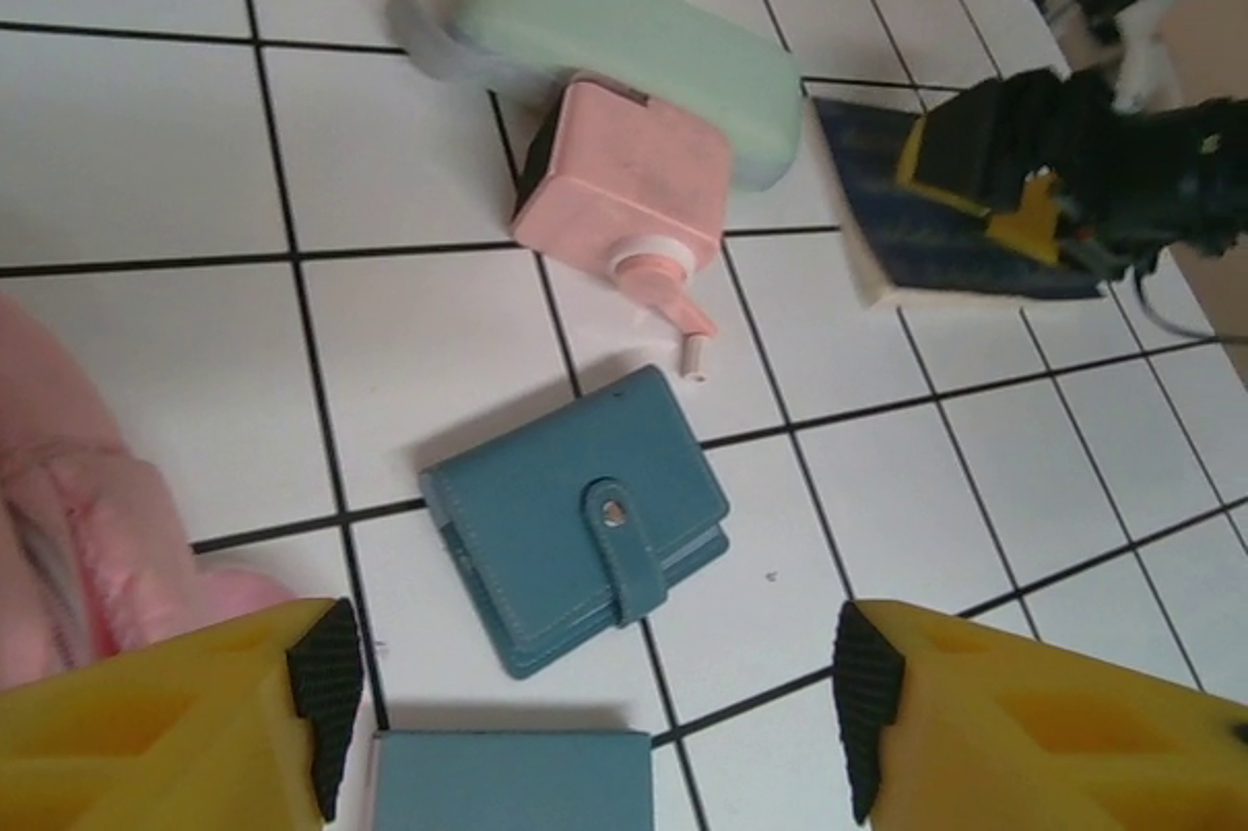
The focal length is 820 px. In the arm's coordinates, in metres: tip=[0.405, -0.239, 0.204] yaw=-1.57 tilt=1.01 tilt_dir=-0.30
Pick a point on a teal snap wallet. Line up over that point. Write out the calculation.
Teal snap wallet: pixel (574, 520)
Going straight down, the gripper lands at: (322, 717)
Gap right in the picture ≈ 0.075 m
Gap up in the picture ≈ 0.065 m
Picture right, in the arm's axes = (cos(yaw), sin(yaw)) = (cos(-1.57), sin(-1.57)) = (0.001, -1.000)
Picture up, in the arm's axes = (-sin(yaw), cos(yaw)) = (1.000, 0.001)
Move = gap right × picture right + gap up × picture up = 0.075 × (0.001, -1.000) + 0.065 × (1.000, 0.001) = (0.065, -0.075) m
Goal = tip + move = (0.405, -0.239) + (0.065, -0.075) = (0.470, -0.314) m
Length of the move = √(0.065² + (-0.075)²) = 0.099 m
Lined up before the move (within 0.02 m)? 0.099 ≥ 0.02, so no
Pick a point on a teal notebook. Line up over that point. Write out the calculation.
Teal notebook: pixel (512, 780)
Going straight down, the gripper lands at: (322, 717)
Gap right in the picture ≈ 0.059 m
Gap up in the picture ≈ -0.017 m
Picture right, in the arm's axes = (cos(yaw), sin(yaw)) = (cos(-1.57), sin(-1.57)) = (0.001, -1.000)
Picture up, in the arm's axes = (-sin(yaw), cos(yaw)) = (1.000, 0.001)
Move = gap right × picture right + gap up × picture up = 0.059 × (0.001, -1.000) + (-0.017) × (1.000, 0.001) = (-0.017, -0.059) m
Goal = tip + move = (0.405, -0.239) + (-0.017, -0.059) = (0.388, -0.298) m
Length of the move = √((-0.017)² + (-0.059)²) = 0.061 m
Lined up before the move (within 0.02 m)? 0.061 ≥ 0.02, so no
